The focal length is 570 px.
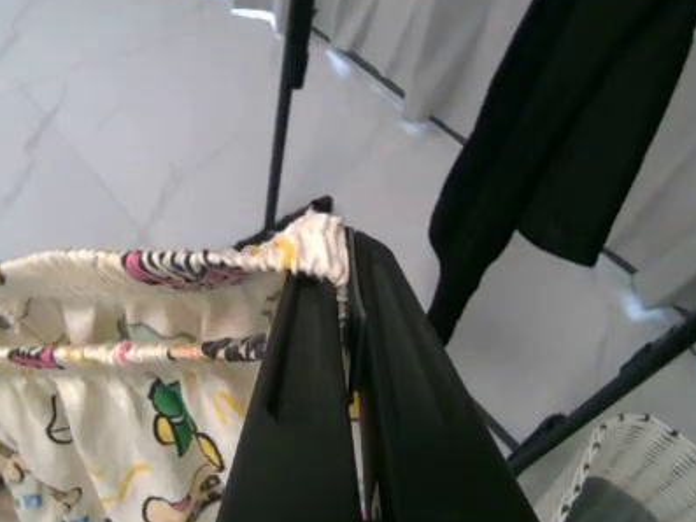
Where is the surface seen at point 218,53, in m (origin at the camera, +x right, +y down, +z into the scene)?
(-0.406, -0.648, 1.745)

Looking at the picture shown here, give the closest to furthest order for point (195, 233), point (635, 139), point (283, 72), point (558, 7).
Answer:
point (635, 139), point (558, 7), point (283, 72), point (195, 233)

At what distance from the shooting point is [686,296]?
1365 mm

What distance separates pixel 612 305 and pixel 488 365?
1.283 ft

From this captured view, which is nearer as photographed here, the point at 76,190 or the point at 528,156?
the point at 528,156

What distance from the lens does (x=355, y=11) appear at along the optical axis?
1.752m

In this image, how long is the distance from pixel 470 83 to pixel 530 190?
1142 millimetres

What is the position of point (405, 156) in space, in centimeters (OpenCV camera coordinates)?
(15.8, -29.3, 162.4)

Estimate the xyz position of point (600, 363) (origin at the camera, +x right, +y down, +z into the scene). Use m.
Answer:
(0.564, 0.231, 1.338)

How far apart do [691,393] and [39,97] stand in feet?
5.890

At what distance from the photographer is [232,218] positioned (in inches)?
54.39

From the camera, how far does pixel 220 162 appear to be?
1483mm

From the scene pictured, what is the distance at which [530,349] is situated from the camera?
4.343 ft

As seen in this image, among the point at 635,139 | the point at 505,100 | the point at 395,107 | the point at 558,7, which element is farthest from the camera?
the point at 395,107

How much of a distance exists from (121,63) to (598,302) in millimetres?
1466

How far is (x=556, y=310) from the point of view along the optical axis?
1403 mm

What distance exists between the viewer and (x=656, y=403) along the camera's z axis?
1309mm

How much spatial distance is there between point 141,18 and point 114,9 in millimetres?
98

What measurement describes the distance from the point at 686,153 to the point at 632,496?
0.834 metres

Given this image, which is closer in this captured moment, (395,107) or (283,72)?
(283,72)

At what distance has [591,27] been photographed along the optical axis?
0.515 m

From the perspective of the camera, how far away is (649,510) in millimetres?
808

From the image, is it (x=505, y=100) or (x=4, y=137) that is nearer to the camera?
(x=505, y=100)
